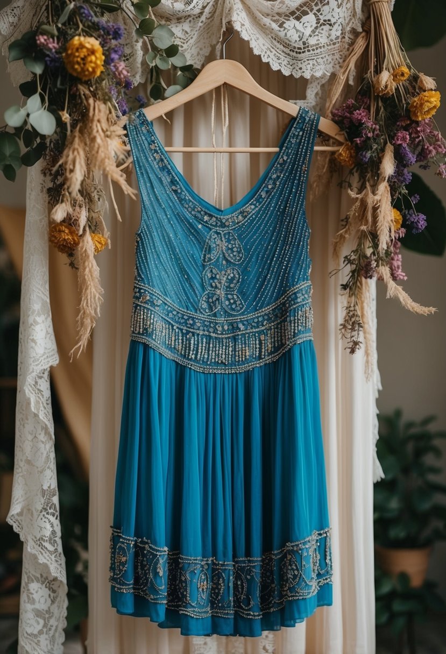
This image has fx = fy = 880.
1. How far away does the terracotta pot sit from the point where this was shot (feet)? Roughly is fine.
7 feet
2. How far does the sleeveless dress at (220, 406) extend at its longest (feet)? Roughly is fine.
3 feet
3. The beaded bodice at (223, 258) and the wooden hanger at (240, 84): distance (feet)? Roughly is fine.
1 foot
4. How long is the beaded bodice at (223, 258) from one end to the other (feet)? Roughly is fine.
2 feet
